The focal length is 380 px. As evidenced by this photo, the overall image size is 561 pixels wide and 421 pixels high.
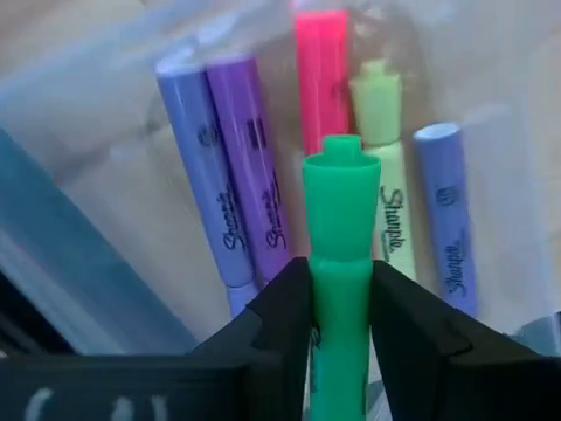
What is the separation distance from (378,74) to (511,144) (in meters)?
0.074

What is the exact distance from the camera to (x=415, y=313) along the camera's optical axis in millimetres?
71

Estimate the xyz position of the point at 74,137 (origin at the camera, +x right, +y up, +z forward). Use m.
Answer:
(-0.091, 0.032, 0.175)

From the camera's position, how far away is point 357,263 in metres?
0.090

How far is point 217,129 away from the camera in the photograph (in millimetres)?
146

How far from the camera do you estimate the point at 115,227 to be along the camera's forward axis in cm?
19.4

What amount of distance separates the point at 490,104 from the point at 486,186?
0.038 m

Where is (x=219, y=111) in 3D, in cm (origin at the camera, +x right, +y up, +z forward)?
(-2.2, 3.6, 14.2)

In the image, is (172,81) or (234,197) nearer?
(172,81)

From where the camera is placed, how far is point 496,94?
0.150 m

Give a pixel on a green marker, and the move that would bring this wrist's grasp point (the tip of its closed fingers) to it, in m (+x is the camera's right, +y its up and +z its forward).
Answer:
(341, 199), offset (-0.005, 0.023, -0.024)

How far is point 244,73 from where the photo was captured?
0.445 ft

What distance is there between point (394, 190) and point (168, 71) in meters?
0.095

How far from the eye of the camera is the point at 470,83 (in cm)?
15.0

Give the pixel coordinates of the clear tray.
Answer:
(39, 222)

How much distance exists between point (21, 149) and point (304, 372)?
166 millimetres

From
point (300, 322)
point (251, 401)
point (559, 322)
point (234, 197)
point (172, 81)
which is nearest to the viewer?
point (251, 401)

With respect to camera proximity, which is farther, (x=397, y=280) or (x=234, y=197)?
(x=234, y=197)

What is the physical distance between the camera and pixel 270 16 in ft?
0.479
